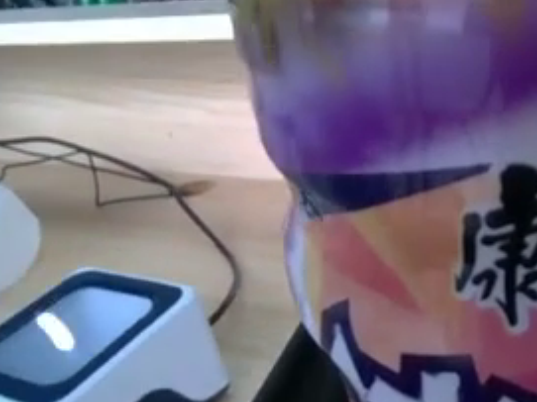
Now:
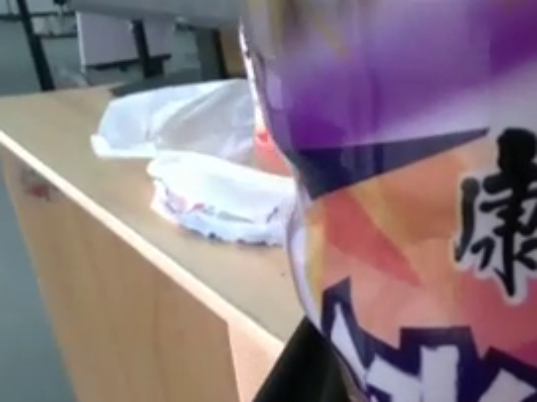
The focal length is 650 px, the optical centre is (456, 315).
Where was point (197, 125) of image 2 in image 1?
out of view
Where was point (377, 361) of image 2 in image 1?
on the gripper
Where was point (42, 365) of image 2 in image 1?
out of view
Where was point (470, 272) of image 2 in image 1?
moved
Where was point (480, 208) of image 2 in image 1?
moved
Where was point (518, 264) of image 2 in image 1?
moved
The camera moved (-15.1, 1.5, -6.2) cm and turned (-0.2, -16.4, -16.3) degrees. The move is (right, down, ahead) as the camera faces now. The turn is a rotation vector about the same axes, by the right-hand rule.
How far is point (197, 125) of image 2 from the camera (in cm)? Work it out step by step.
Same point in image 1: out of view, so can't triangulate
Estimated depth ≈ 69.3 cm
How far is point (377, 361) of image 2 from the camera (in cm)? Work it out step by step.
Same point in image 1: it moves with the camera, so can't triangulate
Estimated depth ≈ 7.2 cm
